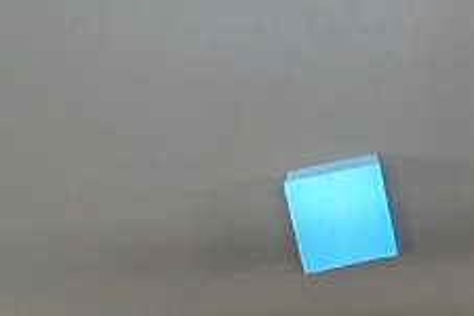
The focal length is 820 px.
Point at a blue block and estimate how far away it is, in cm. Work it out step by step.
Location: (336, 201)
Edge pixels: (329, 163), (351, 264)
Apparent span = √((351 − 329)² + (264 − 163)²) = 103 px
Actual span ≈ 6.9 cm
Depth = focal length × actual span ÷ apparent span = 820 × 6.9 ÷ 103 = 54.9 cm
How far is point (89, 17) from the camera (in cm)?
54.1
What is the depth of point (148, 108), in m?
0.553
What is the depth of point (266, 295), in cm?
57.5
